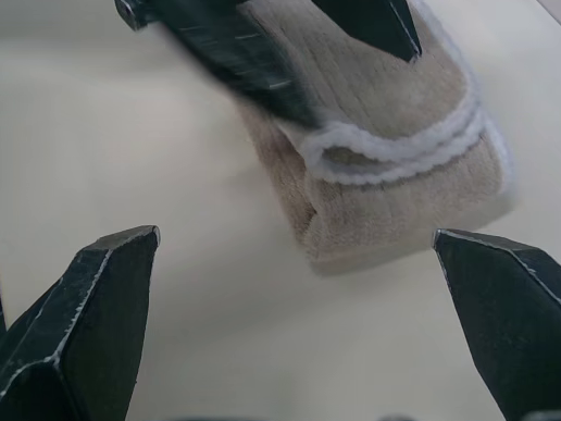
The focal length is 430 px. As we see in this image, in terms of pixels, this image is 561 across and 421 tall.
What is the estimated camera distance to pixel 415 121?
0.701 ft

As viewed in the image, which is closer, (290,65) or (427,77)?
(290,65)

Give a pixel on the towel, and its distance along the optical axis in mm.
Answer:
(390, 183), 198 mm

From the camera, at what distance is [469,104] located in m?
0.218

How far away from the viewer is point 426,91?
222 millimetres

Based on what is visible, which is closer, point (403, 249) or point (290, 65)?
point (290, 65)

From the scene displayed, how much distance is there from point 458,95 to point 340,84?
0.197 feet

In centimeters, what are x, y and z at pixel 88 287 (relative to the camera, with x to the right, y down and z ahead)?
(-3.0, 1.2, 6.6)

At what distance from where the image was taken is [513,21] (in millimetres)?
293

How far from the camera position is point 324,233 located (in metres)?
0.193

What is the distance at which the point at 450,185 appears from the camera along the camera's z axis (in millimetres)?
206

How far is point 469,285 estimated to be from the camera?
9.0 centimetres

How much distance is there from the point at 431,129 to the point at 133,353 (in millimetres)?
174

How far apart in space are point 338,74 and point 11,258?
0.600 feet

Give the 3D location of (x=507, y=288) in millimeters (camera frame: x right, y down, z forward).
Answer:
(40, 14, 78)

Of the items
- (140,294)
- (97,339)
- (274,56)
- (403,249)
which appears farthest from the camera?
(403,249)

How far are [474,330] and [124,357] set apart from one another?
6.8cm

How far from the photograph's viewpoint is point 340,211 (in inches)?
7.56
